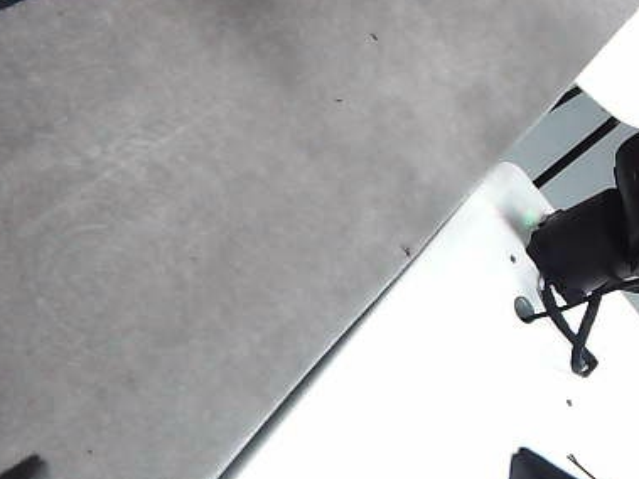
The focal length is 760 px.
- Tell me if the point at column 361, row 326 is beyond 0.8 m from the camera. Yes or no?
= No.
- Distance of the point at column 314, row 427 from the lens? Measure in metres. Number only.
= 0.397
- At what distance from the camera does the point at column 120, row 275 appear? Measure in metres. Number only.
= 0.361
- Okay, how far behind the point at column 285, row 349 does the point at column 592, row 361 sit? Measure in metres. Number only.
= 0.156
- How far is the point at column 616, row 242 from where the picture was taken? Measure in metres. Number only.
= 0.486
